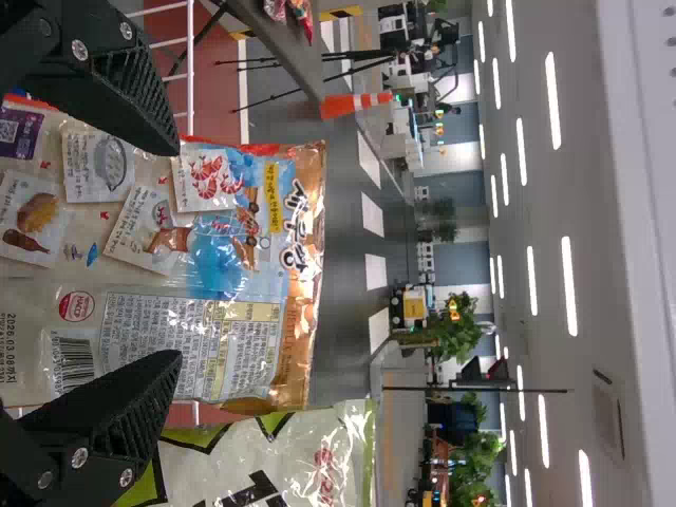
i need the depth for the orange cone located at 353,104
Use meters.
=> approximately 4.10 meters
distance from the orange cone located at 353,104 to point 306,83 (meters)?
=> approximately 2.77 meters
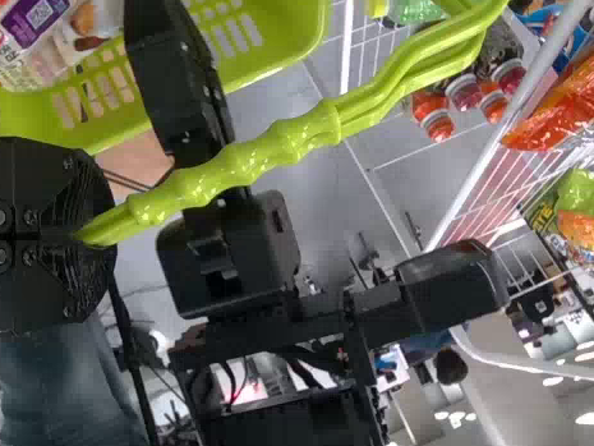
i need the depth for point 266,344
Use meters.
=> approximately 0.25 meters
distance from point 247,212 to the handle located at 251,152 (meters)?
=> approximately 0.05 meters
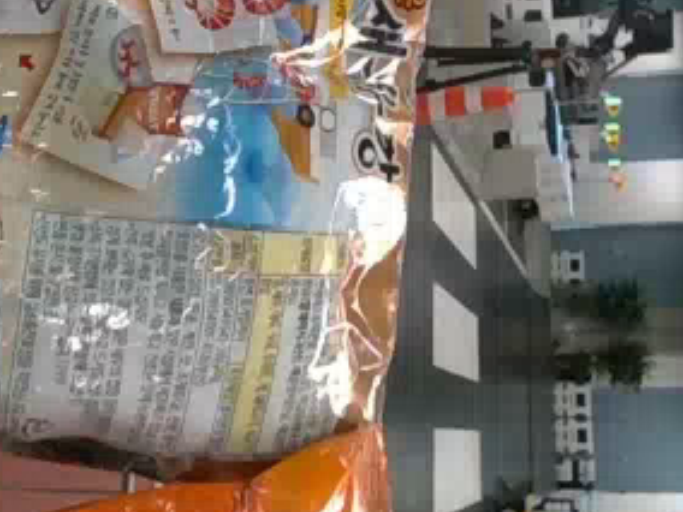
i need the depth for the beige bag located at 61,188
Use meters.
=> approximately 0.23 meters
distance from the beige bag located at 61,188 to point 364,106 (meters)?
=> approximately 0.08 meters
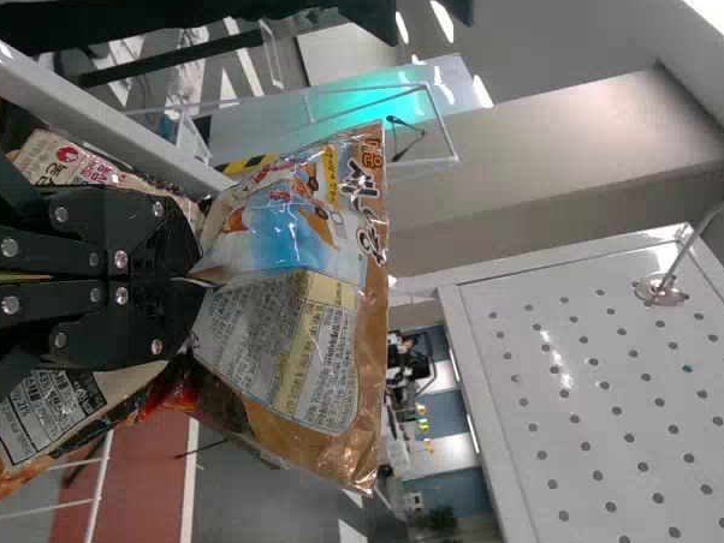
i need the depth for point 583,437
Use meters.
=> approximately 0.27 meters
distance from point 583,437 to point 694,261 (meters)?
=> approximately 0.15 meters
